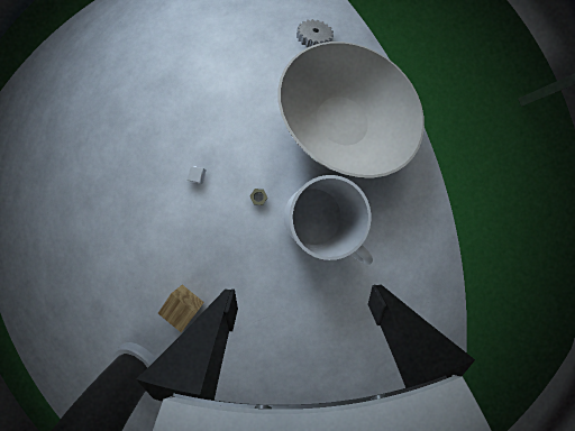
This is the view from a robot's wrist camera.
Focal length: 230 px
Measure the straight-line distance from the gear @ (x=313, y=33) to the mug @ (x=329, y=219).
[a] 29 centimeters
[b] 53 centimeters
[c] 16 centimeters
[a]
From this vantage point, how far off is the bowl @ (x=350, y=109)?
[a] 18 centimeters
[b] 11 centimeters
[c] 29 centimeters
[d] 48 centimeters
[c]
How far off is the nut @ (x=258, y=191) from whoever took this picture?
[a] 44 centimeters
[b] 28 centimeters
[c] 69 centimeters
[b]
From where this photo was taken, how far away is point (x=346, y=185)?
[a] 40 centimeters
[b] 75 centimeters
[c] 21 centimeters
[c]
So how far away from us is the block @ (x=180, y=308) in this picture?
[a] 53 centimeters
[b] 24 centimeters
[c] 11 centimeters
[b]
